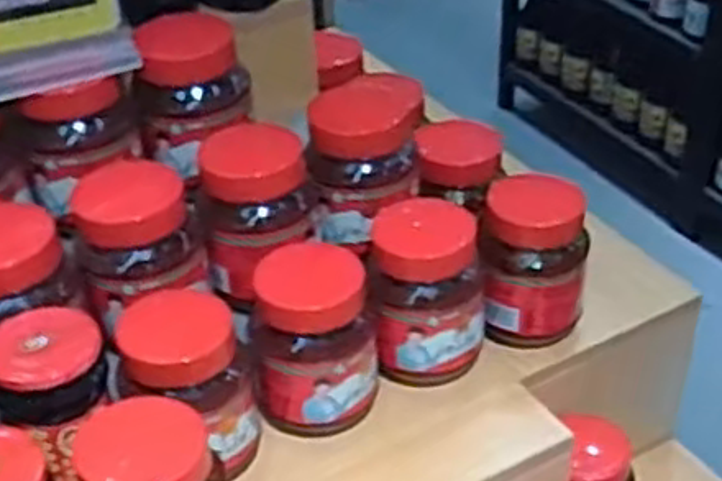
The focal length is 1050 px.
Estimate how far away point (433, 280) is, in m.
0.71
